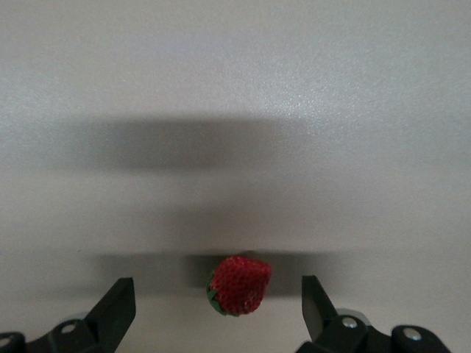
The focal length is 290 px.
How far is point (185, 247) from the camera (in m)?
0.162
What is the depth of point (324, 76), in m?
0.139
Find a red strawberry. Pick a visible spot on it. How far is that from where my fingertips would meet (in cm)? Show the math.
Where the fingertips would meet: pixel (218, 281), depth: about 16.4 cm
Red strawberry: pixel (238, 284), depth: about 14.8 cm
Ahead = object depth - fingertip depth = 14.8 - 16.4 = -1.6 cm
Right of the fingertips: about 1.1 cm
Down from the fingertips: about -0.4 cm
Straight-line distance = sqrt(ahead^2 + right^2 + down^2) = sqrt((-1.6)^2 + 1.1^2 + (-0.4)^2) = 2.0 cm
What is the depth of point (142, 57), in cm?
14.2
